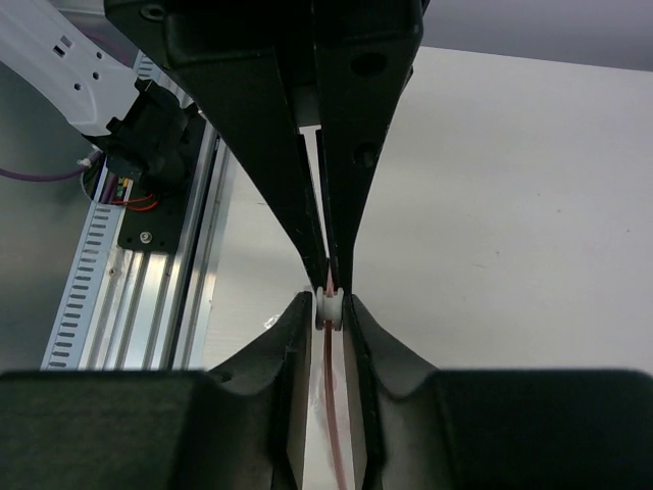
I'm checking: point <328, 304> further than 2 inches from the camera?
yes

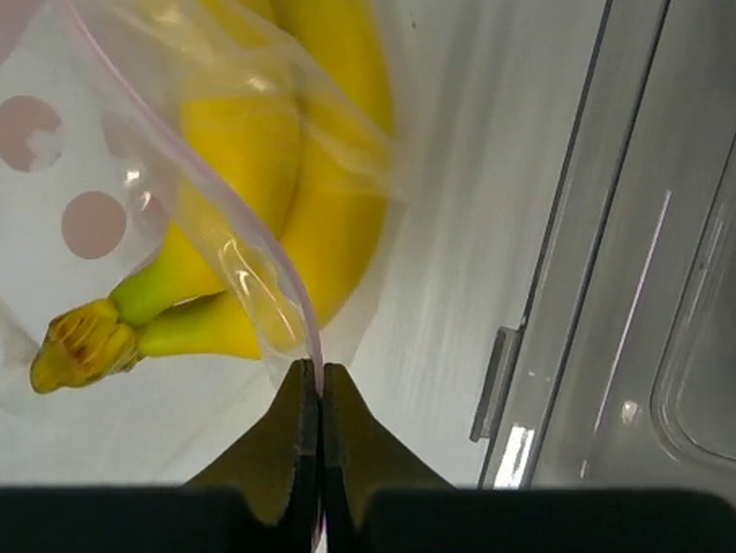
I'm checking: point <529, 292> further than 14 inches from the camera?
no

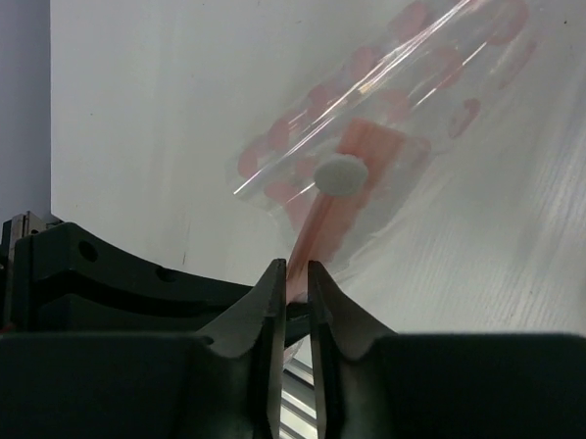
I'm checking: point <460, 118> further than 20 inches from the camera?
no

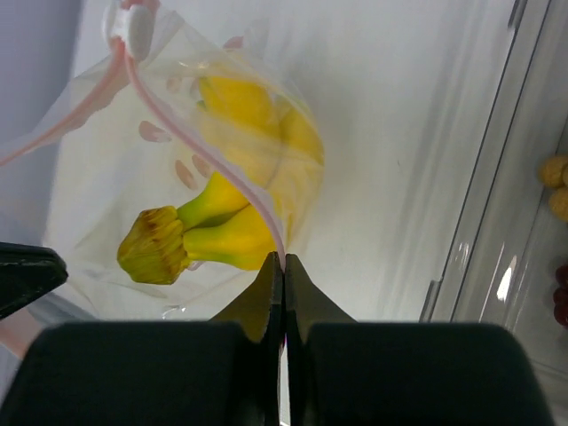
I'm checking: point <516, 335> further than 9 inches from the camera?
yes

